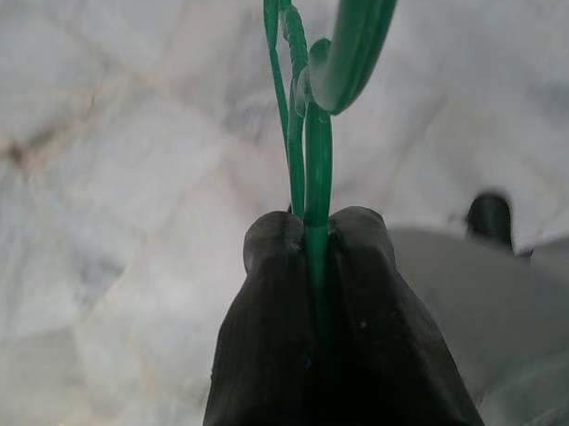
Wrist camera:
(1) Out of point (561, 94) and point (417, 302), which is closer in?
Solution: point (417, 302)
(2) How far away from the viewer does point (119, 89) sit?
Solution: 606 mm
(3) Find out if point (98, 185) is farther than 400 mm from the camera
Solution: yes
(4) how far away is point (97, 178) from the camera in this shot
Solution: 625 mm
(5) In this picture, how far from the camera is point (210, 157)?
Solution: 616 mm
(6) What depth does the camera see point (9, 191) at?
Solution: 631 mm
